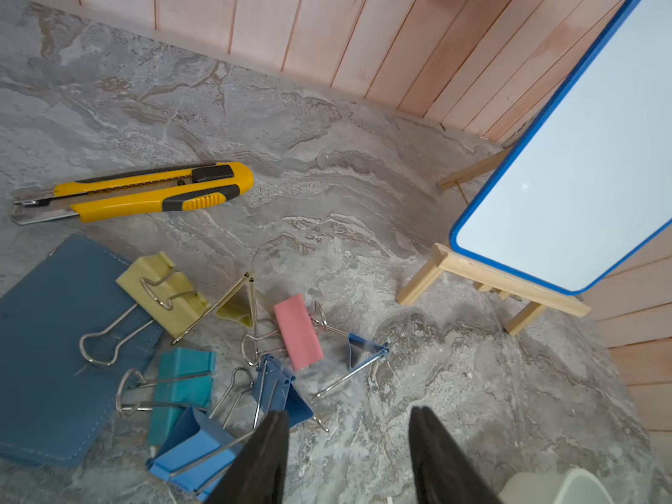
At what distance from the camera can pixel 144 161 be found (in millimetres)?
244

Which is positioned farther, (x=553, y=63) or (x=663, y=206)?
(x=553, y=63)

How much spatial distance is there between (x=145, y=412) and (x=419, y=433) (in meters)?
0.18

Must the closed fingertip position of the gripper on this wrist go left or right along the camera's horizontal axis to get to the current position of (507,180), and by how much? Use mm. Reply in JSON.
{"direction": "right", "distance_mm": 127}

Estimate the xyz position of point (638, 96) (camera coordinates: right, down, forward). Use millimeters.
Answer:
(204, -98, 183)

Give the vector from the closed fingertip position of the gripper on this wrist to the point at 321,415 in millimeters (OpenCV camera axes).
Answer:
(-16, 70, 130)

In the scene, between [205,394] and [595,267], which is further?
[595,267]

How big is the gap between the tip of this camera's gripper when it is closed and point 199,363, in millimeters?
136

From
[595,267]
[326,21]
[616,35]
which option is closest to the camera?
[616,35]

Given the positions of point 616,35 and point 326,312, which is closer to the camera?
point 616,35

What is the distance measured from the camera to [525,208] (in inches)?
9.00

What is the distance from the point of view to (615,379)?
0.45 metres

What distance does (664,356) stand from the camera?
1.482 ft

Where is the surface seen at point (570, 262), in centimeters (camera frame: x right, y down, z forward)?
(24.0, 1.0, 27.7)

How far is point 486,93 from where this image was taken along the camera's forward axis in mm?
516

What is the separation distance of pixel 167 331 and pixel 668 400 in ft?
2.44

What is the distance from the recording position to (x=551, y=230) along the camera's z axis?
0.808ft

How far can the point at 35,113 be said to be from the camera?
0.731 ft

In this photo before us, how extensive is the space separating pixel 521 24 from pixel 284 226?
470 mm

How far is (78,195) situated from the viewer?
201 millimetres

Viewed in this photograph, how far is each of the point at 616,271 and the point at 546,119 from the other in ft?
1.70

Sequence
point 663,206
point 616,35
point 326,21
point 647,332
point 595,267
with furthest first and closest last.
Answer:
point 647,332
point 326,21
point 595,267
point 663,206
point 616,35

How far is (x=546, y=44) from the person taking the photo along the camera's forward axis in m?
0.46

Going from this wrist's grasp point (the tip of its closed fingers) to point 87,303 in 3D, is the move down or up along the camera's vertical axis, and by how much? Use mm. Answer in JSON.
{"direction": "up", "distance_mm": 24}

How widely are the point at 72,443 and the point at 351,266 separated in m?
0.22

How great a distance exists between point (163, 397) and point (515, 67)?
64.5 centimetres

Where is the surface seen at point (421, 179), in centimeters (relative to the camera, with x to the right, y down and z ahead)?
(12.6, -9.9, 41.3)
